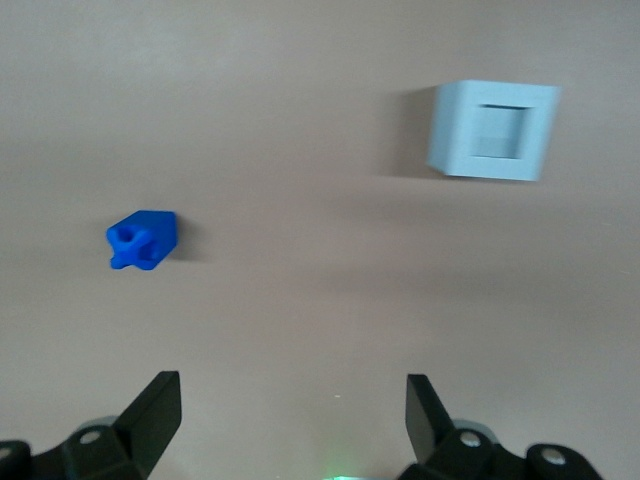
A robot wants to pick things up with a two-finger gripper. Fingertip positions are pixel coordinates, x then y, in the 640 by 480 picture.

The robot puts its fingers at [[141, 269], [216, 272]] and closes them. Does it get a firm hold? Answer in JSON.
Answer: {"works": false, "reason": "slips"}

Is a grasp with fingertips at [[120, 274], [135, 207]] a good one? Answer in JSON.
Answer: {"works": true}

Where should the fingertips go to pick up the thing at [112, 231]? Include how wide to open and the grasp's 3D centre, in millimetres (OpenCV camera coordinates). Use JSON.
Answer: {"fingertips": [[98, 246], [178, 240]], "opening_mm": 88, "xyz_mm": [-203, 3, 419]}

